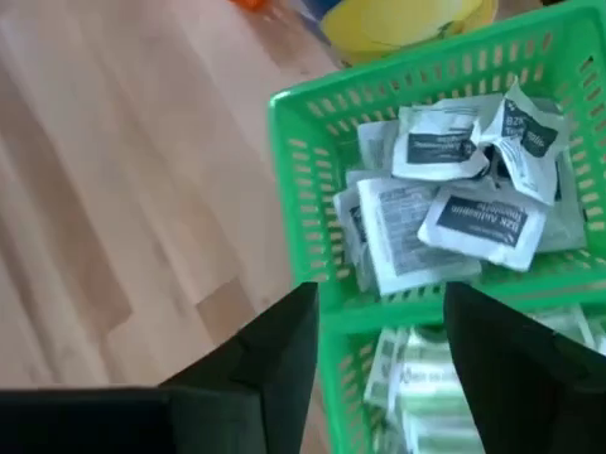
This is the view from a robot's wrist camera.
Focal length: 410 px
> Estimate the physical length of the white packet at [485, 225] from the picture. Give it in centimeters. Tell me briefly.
Looks like 4.9 cm.
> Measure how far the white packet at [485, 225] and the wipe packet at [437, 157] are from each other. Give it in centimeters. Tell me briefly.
Estimated: 3.9 cm.
